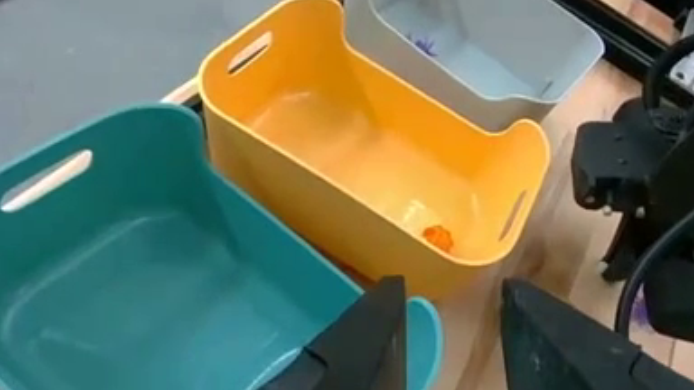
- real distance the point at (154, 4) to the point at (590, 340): 73.7 inches
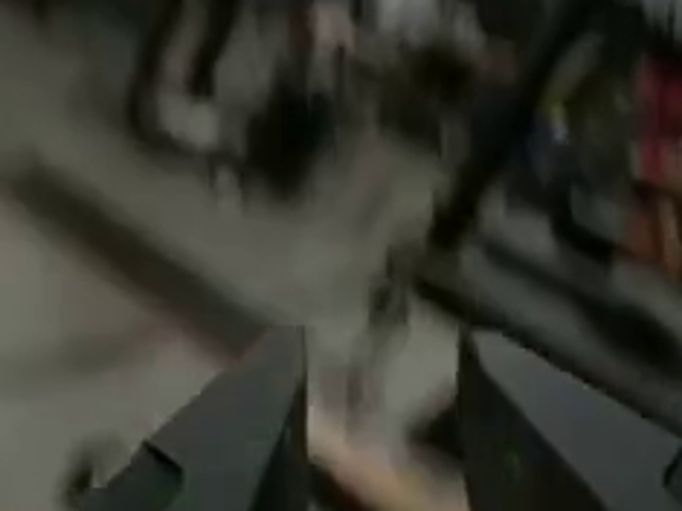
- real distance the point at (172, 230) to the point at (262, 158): 42.3 inches
